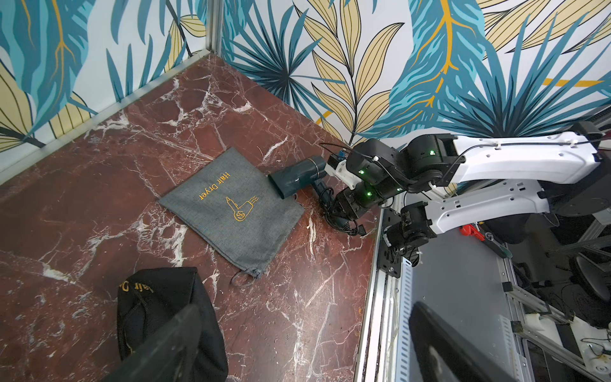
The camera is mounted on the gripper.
the black pouch at x=155, y=292 depth along approach from the gripper tips: 14.1 centimetres.
remaining stroke from the fingertips to the grey pouch at x=228, y=202: 36.4 centimetres.
the black pouch at x=155, y=292 lateral position vs fingertips: Left by 20.5 centimetres.
L/R offset from the gripper to the grey pouch at x=228, y=202: Left by 17.6 centimetres.
